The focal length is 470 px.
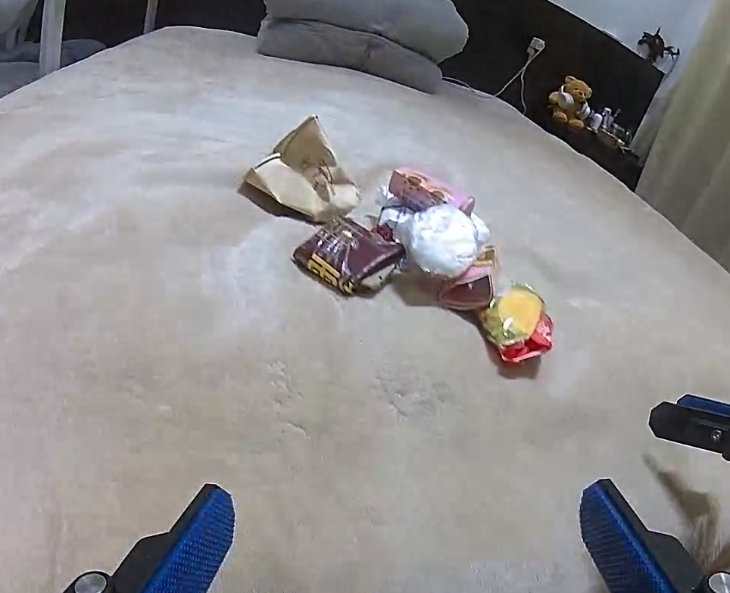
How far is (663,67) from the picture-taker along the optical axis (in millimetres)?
1936

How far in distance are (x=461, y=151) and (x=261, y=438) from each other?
64.4 cm

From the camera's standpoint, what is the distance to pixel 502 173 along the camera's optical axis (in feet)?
2.296

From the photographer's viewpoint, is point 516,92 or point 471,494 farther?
point 516,92

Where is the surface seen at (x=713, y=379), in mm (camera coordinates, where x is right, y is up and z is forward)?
(350, -72, 371)

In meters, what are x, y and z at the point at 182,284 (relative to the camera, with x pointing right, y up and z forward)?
(-0.102, 0.009, 0.248)

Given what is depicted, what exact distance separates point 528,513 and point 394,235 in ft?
0.653

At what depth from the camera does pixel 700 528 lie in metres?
0.238

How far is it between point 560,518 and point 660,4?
8.900 feet

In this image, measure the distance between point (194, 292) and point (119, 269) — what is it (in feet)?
0.153

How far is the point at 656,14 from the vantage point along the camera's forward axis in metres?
1.799

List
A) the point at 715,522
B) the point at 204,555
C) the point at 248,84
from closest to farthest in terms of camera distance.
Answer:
the point at 204,555 < the point at 715,522 < the point at 248,84

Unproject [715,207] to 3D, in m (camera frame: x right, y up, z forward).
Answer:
(1.422, 0.429, 1.516)

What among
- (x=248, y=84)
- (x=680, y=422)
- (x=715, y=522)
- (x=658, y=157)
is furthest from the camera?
(x=658, y=157)

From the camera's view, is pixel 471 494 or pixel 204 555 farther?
pixel 471 494

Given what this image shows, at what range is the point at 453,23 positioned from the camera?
138.7 centimetres

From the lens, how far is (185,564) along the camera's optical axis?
0.270 feet

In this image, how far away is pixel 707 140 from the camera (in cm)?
156.0

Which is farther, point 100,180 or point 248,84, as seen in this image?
point 248,84

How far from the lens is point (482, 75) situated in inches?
74.55

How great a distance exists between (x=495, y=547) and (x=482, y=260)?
0.191 metres

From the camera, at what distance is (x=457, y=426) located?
239 millimetres

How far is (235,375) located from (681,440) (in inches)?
8.72
